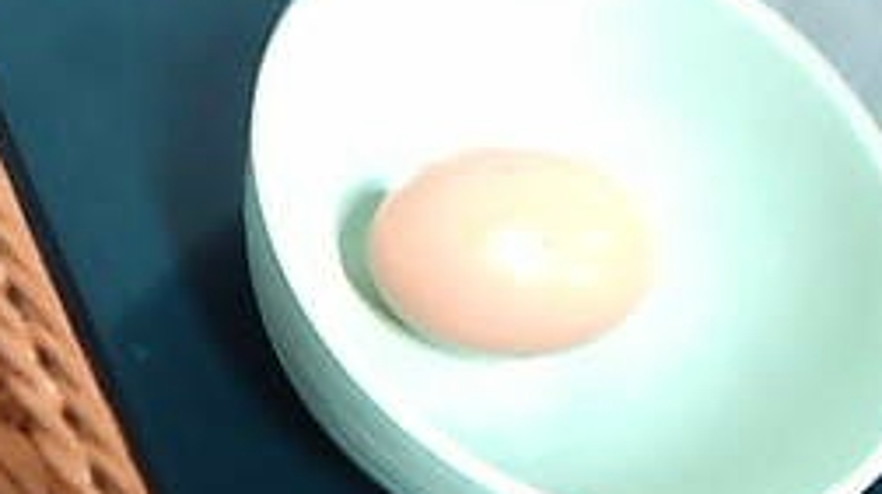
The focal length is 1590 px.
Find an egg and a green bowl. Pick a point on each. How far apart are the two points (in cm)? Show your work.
Egg: pixel (509, 250), depth ≈ 32.6 cm
Green bowl: pixel (764, 380), depth ≈ 33.2 cm
Difference across the image ≈ 6.0 cm
Depth difference = 33.2 - 32.6 = 0.6 cm
Distance = √(difference across the image² + depth difference²) = √(6.0² + 0.6²) = 6.0 cm
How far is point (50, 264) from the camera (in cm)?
33.0
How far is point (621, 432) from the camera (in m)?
0.338
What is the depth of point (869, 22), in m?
0.440
